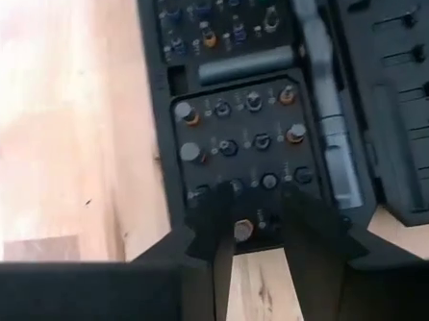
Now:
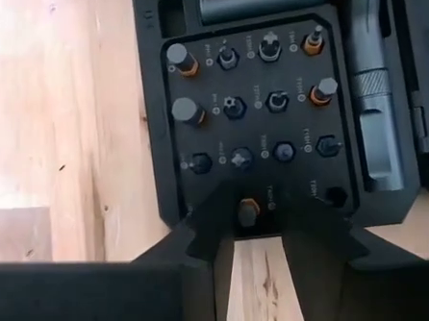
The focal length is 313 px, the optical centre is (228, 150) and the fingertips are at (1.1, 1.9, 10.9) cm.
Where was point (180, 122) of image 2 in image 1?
[186, 161]
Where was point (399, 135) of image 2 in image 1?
[356, 164]
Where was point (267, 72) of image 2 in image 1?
[253, 119]
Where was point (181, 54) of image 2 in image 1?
[186, 108]
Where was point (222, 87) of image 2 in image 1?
[219, 133]
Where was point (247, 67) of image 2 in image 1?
[237, 116]
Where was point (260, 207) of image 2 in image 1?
[253, 226]
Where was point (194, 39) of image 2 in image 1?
[196, 96]
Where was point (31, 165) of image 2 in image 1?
[62, 201]
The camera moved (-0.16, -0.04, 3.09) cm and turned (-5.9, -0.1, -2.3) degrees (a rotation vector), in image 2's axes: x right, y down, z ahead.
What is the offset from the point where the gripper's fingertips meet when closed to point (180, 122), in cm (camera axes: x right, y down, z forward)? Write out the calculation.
In image 1: (186, 161)
Lens distortion: small
With the camera's turn undone = (186, 161) rotated by (5.9, 0.1, 2.3) degrees = (187, 127)
Shift in x = 187 - 180 = 7 px, too small to triangulate
Estimated depth: about 11.1 cm
Right of the camera = (x - centre x) * depth / focal length = (180 - 228) * 11.1 / 313 = -1.7 cm
Down from the camera = (y - centre y) * depth / focal length = (122 - 150) * 11.1 / 313 = -1.0 cm
From the fingertips = (right, down, depth) - fingertips = (-1.7, -1.0, 11.1) - (1.1, 1.9, 10.9) = (-2.8, -2.9, 0.2) cm
Would the fingertips close on that exact spot? no
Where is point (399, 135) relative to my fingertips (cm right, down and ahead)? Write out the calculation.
In image 1: (356, 164)
Lens distortion: small
With the camera's turn undone = (356, 164) rotated by (5.9, 0.1, 2.3) degrees = (357, 137)
Shift in x = 357 - 399 = -42 px
Pixels from centre = 357 - 228 = 129 px
Depth = (focal length * move right - pixels from centre * move ahead) / shift = (313 * (-0.16) - 129 * 3.09) / (-42) = (-50.08 - 398.61) / (-42) = -448.69 / (-42) = 10.7 cm
Right of the camera = (x - centre x) * depth / focal length = (399 - 228) * 10.7 / 313 = 5.8 cm
Down from the camera = (y - centre y) * depth / focal length = (135 - 150) * 10.7 / 313 = -0.5 cm
From the fingertips = (right, down, depth) - fingertips = (5.8, -0.5, 10.7) - (1.1, 1.9, 10.9) = (4.7, -2.4, -0.2) cm
Would the fingertips close on that exact spot? no
